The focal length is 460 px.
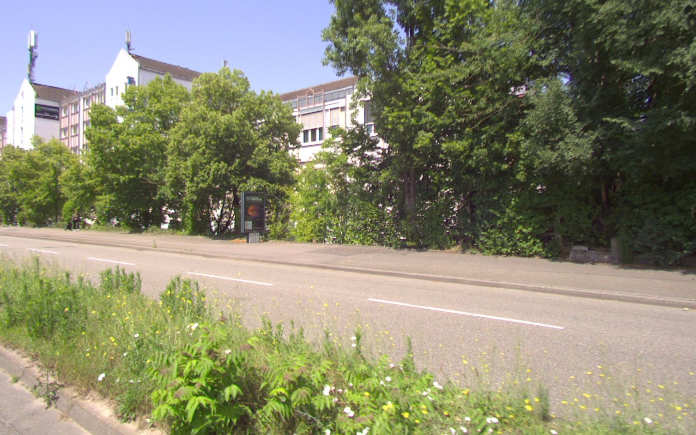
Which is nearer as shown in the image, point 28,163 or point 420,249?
point 420,249

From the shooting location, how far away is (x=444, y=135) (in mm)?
17626

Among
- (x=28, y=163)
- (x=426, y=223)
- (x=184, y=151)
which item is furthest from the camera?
(x=28, y=163)

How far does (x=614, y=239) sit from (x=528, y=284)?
5638 mm

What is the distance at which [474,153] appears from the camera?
1503 cm

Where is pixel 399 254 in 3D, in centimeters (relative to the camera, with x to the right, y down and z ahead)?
(178, 127, 1642)

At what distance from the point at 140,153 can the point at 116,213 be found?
4.90 metres

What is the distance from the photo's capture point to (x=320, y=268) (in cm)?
1359

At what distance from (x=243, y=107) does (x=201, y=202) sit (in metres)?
6.47

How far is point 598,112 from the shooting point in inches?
504

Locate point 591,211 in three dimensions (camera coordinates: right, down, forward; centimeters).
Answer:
(700, -19, 1383)

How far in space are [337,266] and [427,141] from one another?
5112mm

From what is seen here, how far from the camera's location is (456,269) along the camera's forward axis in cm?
1270

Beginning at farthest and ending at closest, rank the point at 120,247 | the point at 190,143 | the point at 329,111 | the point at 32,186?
the point at 32,186 → the point at 329,111 → the point at 190,143 → the point at 120,247

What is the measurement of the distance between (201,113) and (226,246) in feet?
24.3

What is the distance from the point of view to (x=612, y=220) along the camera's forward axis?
45.4ft

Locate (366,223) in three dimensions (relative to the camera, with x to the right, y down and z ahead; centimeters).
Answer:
(70, 22, 1876)

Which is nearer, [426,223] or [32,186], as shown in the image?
[426,223]

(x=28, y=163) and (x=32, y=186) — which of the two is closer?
(x=28, y=163)

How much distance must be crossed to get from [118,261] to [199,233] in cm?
1281

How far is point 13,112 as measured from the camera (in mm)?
63004

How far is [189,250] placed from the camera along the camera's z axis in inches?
742

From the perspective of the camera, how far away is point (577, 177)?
42.2ft
